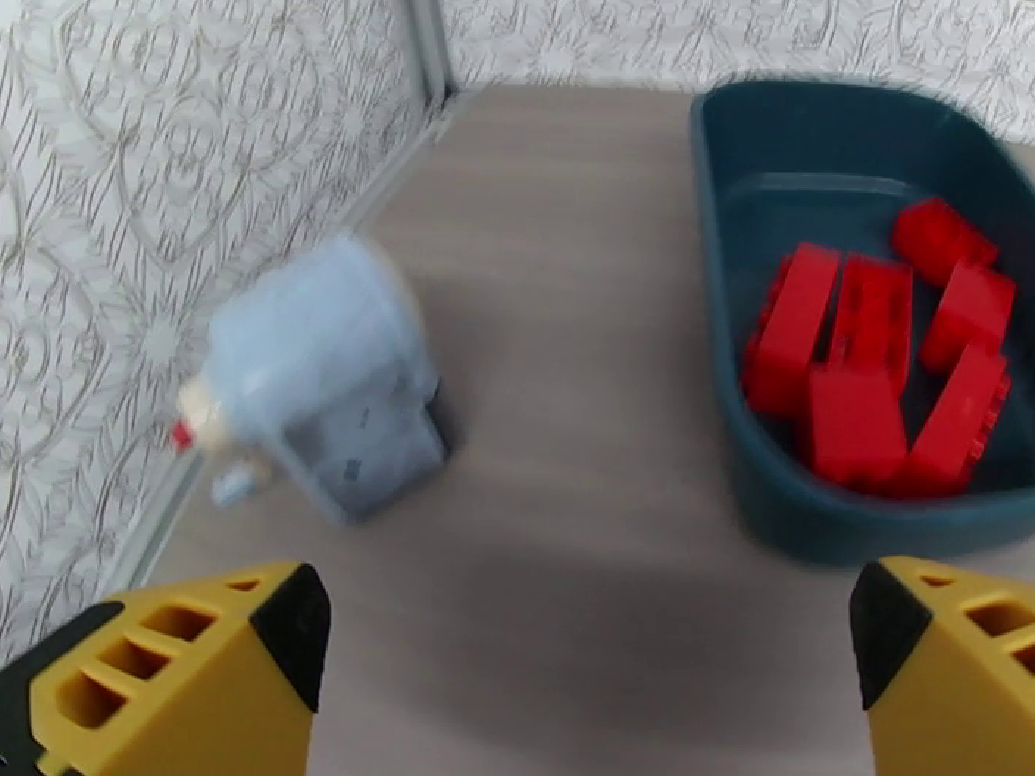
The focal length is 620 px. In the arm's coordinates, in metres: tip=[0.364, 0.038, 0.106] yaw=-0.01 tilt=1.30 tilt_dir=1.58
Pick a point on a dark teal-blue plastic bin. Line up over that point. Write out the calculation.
Dark teal-blue plastic bin: at (800, 159)
Where the gripper would land: (596, 715)
Gap right in the image ≈ 0.122 m
Gap up in the image ≈ 0.256 m
Image right, in the arm's axes = (cos(yaw), sin(yaw)) = (cos(-0.01), sin(-0.01)) = (1.000, -0.010)
Image up, in the arm's axes = (-sin(yaw), cos(yaw)) = (0.010, 1.000)
Move = gap right × image right + gap up × image up = 0.122 × (1.000, -0.010) + 0.256 × (0.010, 1.000) = (0.125, 0.255) m
New position = tip + move = (0.364, 0.038) + (0.125, 0.255) = (0.489, 0.293) m
Length of the move = √(0.125² + 0.255²) = 0.284 m
Lined up before the move (within 0.02 m)? 0.284 ≥ 0.02, so no
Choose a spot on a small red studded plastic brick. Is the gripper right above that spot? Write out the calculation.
Small red studded plastic brick: at (972, 312)
Where the gripper would land: (596, 715)
Gap right in the image ≈ 0.160 m
Gap up in the image ≈ 0.123 m
Image right, in the arm's axes = (cos(yaw), sin(yaw)) = (cos(-0.01), sin(-0.01)) = (1.000, -0.010)
Image up, in the arm's axes = (-sin(yaw), cos(yaw)) = (0.010, 1.000)
Move = gap right × image right + gap up × image up = 0.160 × (1.000, -0.010) + 0.123 × (0.010, 1.000) = (0.161, 0.121) m
New position = tip + move = (0.364, 0.038) + (0.161, 0.121) = (0.525, 0.159) m
Length of the move = √(0.161² + 0.121²) = 0.201 m
Lined up (within 0.02 m)? 0.201 ≥ 0.02, so no
